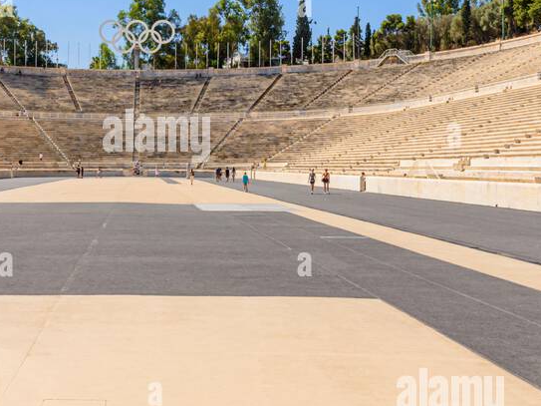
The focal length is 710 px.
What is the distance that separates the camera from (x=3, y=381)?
4.74 meters

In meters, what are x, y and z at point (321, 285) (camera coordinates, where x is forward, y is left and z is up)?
(9.43, -0.62, -1.07)

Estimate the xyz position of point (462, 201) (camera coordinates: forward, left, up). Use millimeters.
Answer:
(30638, -7691, 108)

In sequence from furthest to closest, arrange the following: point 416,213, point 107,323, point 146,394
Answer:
point 416,213, point 107,323, point 146,394

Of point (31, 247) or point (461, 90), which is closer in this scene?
point (31, 247)

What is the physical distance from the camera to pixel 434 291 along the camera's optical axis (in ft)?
30.6

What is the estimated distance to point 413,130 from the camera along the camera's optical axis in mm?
55467

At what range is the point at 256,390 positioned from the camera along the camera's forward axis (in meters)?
4.90

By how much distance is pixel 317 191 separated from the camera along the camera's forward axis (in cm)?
4168

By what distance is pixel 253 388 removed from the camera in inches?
195

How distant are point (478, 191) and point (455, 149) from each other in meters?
14.8

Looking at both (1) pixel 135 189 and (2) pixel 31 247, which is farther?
(1) pixel 135 189

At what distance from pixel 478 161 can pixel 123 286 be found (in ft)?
106

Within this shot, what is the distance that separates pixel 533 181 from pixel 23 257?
24047 millimetres

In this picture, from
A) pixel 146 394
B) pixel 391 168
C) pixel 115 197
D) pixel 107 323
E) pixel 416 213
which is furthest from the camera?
pixel 391 168

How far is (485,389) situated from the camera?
5.22 metres

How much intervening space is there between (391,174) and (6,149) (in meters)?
44.5

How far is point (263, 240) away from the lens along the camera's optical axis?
1485cm

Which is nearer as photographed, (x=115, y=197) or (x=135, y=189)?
(x=115, y=197)

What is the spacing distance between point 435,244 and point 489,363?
9106 mm

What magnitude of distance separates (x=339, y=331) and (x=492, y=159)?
1288 inches

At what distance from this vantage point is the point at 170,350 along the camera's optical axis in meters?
5.80

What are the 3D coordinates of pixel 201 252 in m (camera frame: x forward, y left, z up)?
(12.53, 1.25, -0.88)
